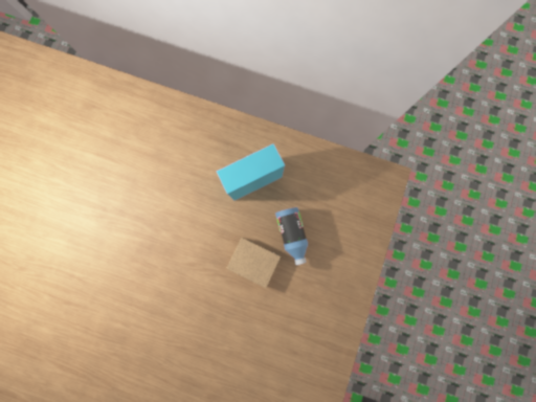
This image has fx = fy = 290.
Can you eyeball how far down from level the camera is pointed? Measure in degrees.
83
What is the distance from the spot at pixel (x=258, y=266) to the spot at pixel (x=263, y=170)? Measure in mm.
279
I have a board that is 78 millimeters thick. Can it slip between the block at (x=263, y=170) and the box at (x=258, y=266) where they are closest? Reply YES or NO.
YES
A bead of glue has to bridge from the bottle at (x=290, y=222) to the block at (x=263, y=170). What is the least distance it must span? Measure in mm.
93
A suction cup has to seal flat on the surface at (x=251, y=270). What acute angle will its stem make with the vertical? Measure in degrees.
0
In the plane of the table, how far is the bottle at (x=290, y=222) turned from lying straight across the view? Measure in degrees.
75
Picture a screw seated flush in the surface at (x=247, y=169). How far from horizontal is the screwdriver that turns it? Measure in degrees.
90
